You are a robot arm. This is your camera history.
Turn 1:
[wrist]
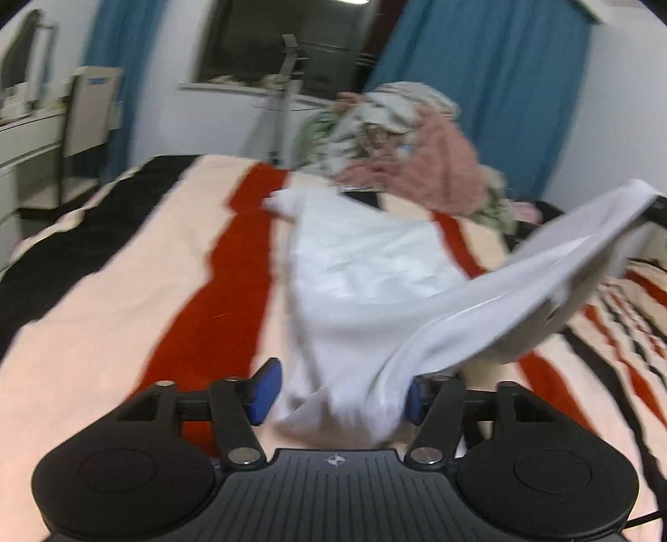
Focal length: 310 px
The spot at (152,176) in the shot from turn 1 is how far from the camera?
443 millimeters

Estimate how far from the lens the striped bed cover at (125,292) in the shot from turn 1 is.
244 millimeters

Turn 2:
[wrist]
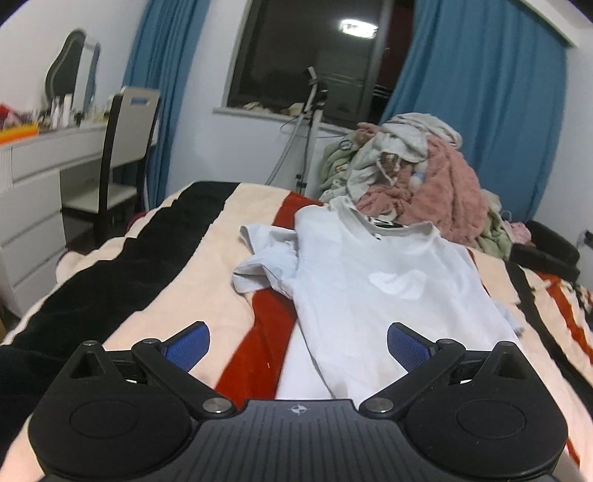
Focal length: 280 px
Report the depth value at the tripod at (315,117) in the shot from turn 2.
1250 millimeters

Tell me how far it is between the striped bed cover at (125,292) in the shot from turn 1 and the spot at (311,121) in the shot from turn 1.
1403 millimeters

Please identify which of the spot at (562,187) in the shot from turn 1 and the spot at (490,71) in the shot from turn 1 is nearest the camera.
The spot at (490,71) in the shot from turn 1

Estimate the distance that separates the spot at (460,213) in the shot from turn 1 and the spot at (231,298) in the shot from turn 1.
1206 millimeters

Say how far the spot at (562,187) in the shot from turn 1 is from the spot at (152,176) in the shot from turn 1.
2292 millimeters

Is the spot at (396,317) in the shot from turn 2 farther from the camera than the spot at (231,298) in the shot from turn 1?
Yes

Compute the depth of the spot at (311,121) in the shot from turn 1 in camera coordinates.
1376 millimeters

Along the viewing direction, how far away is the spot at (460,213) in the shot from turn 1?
1252 millimeters

